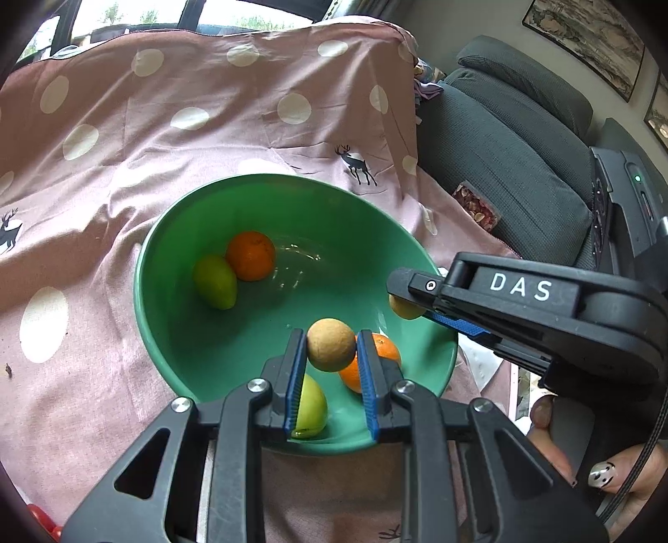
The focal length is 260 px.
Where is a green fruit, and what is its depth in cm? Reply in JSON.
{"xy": [215, 282], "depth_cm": 17.0}
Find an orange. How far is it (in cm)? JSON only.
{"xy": [251, 255], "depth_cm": 19.4}
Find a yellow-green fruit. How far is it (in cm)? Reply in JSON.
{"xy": [311, 403], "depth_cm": 13.3}
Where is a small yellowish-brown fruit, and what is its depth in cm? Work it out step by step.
Location: (403, 308)
Edge pixels: (388, 302), (420, 316)
Size in the image = √((420 - 388)² + (316 - 302)²) = 35 px
True size ≈ 2.1 cm
Distance = focal length · true size / size in the image = 260 · 2.1 / 35 = 15.6 cm
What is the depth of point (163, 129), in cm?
28.6
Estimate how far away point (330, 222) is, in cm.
23.0
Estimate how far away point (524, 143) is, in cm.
52.6
